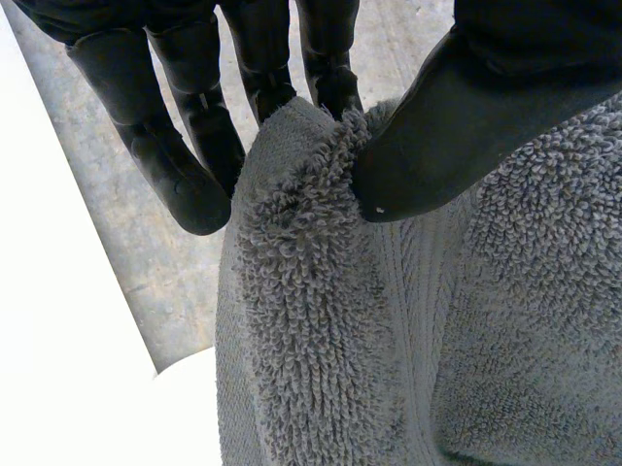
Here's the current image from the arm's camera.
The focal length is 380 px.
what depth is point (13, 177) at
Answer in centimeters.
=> 48.7 cm.
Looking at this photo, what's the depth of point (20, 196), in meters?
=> 0.488 m.
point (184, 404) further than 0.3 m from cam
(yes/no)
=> Yes.
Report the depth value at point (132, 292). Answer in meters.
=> 0.613 m.
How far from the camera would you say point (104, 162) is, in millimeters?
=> 599 mm.
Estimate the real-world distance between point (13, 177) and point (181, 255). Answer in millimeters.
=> 243 mm.
